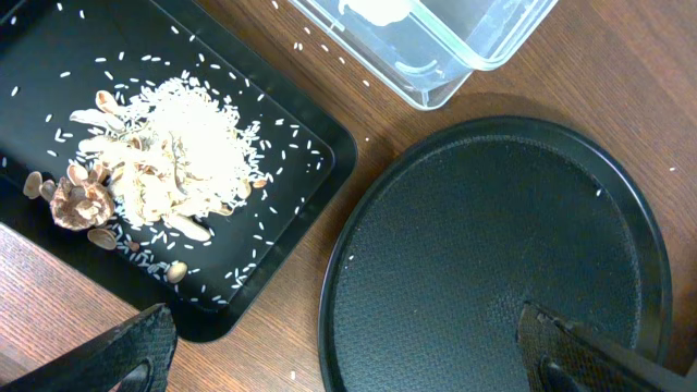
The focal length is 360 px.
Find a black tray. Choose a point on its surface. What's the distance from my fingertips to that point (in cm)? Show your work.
Where the fingertips would meet: pixel (346, 322), depth ≈ 9.5 cm
Black tray: pixel (54, 41), depth ≈ 25.8 cm
Forward = object depth - fingertip depth = 25.8 - 9.5 = 16.3 cm
Right of the fingertips ≈ -21.6 cm
Down from the fingertips ≈ -14.8 cm
Total distance = √(forward² + right² + down²) = √(16.3² + (-21.6)² + (-14.8)²) = 30.8 cm
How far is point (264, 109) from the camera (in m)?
0.29
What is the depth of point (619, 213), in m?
0.37
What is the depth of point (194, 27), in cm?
27.2
